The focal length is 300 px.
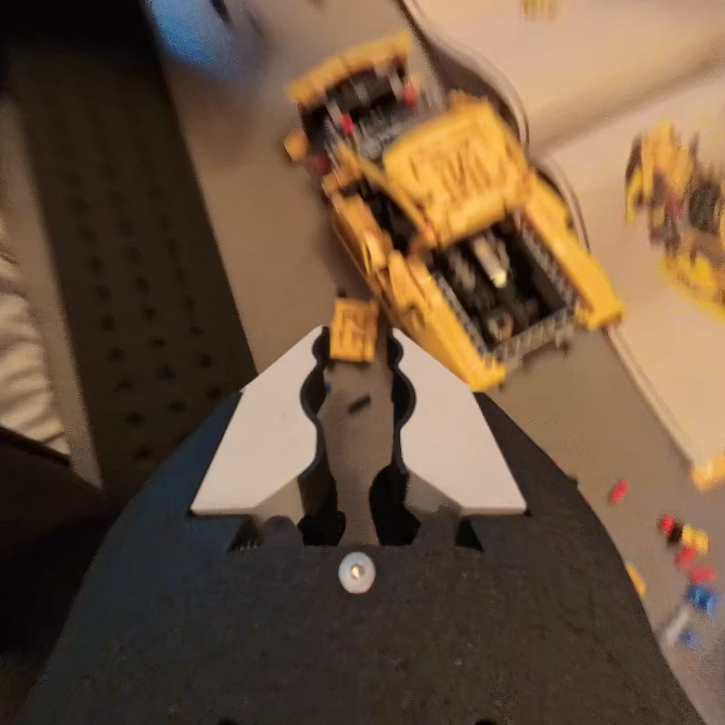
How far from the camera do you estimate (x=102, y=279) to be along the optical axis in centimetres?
19.4

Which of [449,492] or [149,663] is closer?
[149,663]

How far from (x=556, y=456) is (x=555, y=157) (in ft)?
0.667

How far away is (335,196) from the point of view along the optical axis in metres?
0.192

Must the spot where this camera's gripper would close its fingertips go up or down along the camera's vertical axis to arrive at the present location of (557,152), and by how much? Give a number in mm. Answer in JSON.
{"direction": "up", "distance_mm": 129}

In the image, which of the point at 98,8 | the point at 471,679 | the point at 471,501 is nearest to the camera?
the point at 471,679

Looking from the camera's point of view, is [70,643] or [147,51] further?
[147,51]

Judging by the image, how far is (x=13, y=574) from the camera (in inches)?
5.75

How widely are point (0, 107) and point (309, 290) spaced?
285 millimetres

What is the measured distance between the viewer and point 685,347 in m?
0.217

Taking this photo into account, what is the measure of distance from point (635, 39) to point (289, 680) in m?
0.383

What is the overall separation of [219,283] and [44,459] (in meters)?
0.151

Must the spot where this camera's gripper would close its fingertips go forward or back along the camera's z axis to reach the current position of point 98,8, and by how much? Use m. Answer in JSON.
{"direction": "forward", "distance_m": 0.076}

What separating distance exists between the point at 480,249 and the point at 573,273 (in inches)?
2.16

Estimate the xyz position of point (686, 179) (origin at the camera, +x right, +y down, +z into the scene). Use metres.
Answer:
(0.223, -0.126, 0.210)

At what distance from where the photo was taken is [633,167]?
203 mm

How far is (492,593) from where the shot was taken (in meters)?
0.047

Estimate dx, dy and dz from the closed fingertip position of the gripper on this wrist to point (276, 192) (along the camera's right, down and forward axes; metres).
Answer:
(-0.064, -0.115, 0.080)

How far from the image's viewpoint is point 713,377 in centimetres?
21.4

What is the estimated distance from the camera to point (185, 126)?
0.239 m

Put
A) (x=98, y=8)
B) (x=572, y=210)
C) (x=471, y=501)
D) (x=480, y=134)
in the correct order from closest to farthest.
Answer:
1. (x=471, y=501)
2. (x=480, y=134)
3. (x=572, y=210)
4. (x=98, y=8)

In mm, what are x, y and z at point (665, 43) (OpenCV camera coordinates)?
(214, -225, 215)

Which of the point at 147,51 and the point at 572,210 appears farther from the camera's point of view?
the point at 147,51

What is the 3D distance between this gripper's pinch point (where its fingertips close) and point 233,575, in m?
0.116

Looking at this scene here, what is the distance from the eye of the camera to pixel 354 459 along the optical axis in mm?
207

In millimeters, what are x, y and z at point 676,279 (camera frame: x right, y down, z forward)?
(229, -61, 222)

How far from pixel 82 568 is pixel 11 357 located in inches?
5.25
